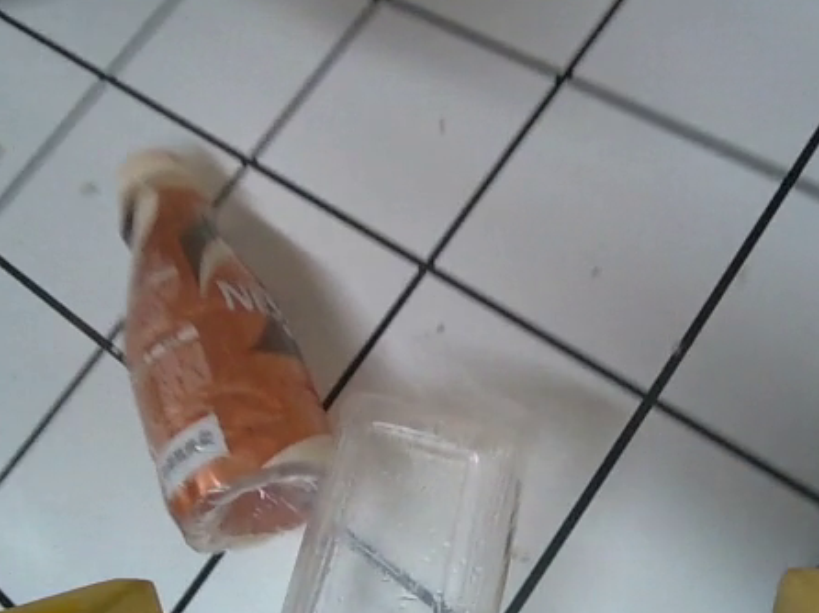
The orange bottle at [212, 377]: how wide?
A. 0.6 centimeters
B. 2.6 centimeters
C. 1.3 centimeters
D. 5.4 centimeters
D
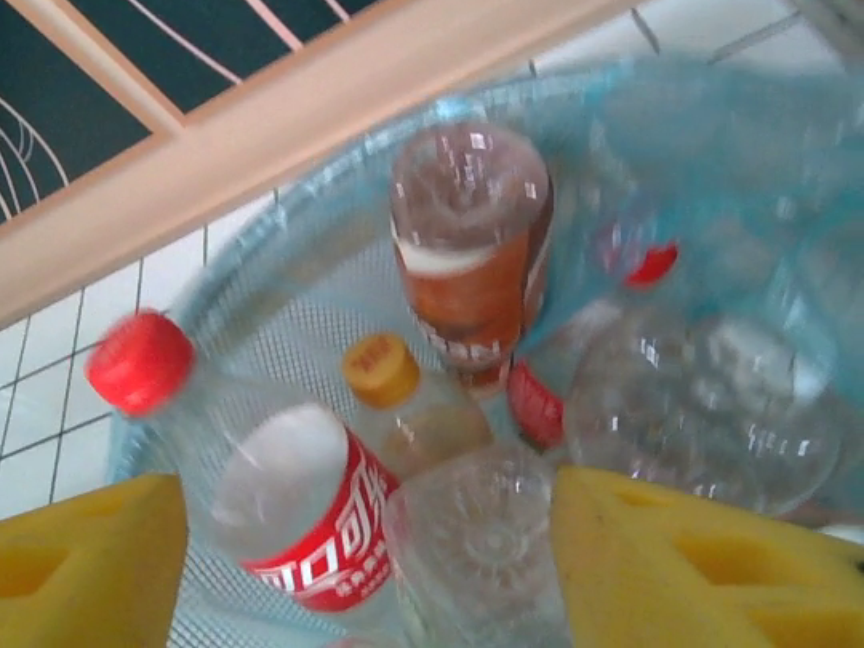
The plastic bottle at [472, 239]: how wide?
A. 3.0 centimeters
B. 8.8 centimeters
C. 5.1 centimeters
C
